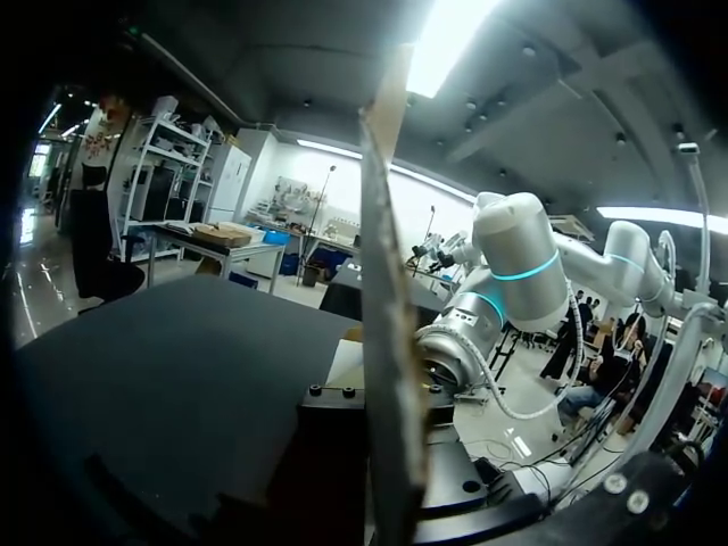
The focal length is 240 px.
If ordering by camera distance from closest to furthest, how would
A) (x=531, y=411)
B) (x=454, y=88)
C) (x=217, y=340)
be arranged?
(x=217, y=340) < (x=531, y=411) < (x=454, y=88)

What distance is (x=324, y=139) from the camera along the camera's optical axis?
3846mm

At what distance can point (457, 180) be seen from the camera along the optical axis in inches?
171.81

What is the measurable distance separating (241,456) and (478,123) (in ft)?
12.42

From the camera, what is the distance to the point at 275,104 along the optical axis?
347.9cm

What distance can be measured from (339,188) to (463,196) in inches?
105.16

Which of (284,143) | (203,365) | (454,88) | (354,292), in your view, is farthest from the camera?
(284,143)

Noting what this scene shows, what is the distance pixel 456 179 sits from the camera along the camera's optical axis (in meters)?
4.35

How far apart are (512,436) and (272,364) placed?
1.88 m

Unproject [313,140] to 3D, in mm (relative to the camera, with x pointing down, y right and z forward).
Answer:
(-2654, -1150, 3843)

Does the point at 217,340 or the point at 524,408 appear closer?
the point at 217,340

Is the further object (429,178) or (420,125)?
(429,178)

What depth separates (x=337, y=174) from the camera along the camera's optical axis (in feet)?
14.82

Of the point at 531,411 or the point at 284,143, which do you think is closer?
the point at 531,411

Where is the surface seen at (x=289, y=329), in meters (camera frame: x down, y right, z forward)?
(0.112, -0.197, 0.524)

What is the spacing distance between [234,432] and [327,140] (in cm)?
466.7

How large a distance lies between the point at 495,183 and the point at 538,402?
14.284 feet

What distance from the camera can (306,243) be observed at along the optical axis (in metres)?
4.20

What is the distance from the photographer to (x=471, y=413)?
1.56 metres

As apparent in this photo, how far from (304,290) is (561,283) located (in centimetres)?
345.0

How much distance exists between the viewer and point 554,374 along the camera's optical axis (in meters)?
2.30

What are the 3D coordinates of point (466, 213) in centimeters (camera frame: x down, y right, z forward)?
(-153.6, 208.8, 497.3)

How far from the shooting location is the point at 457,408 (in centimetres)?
159.9
